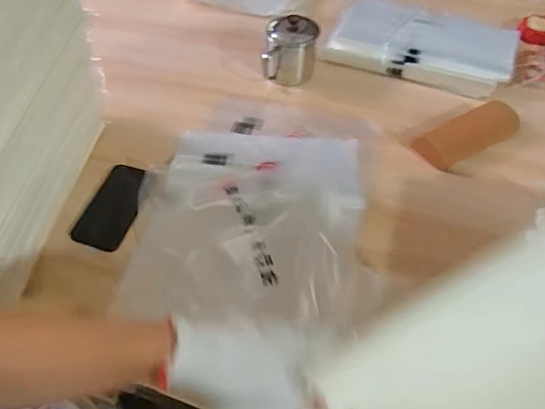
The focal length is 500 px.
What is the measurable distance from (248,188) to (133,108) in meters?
0.32

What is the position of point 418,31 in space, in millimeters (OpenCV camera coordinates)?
(253, -311, 946)

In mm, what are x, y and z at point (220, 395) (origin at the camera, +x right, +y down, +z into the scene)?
(-39, 136, 359)

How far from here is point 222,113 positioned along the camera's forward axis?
85.9cm

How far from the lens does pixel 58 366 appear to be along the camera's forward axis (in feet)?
1.17

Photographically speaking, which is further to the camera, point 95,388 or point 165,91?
point 165,91

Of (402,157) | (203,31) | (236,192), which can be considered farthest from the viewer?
(203,31)

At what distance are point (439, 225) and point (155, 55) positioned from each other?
2.000 feet

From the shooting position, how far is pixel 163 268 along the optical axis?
64.3cm

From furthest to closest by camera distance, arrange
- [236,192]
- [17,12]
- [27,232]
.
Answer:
[236,192] → [27,232] → [17,12]

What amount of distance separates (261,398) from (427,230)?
447 millimetres

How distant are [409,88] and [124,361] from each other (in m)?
0.72

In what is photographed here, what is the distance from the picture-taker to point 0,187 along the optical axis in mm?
507

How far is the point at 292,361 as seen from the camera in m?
0.36

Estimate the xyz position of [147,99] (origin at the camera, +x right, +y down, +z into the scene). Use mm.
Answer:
(-230, -192, 885)

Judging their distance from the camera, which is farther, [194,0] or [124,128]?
[194,0]

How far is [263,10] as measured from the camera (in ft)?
3.45

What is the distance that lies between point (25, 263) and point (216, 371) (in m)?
0.36

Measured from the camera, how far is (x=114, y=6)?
3.391 ft

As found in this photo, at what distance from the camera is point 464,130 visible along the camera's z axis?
816mm

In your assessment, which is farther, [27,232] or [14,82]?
[27,232]

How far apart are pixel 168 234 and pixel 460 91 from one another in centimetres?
55.4

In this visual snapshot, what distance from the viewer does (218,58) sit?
0.96 metres
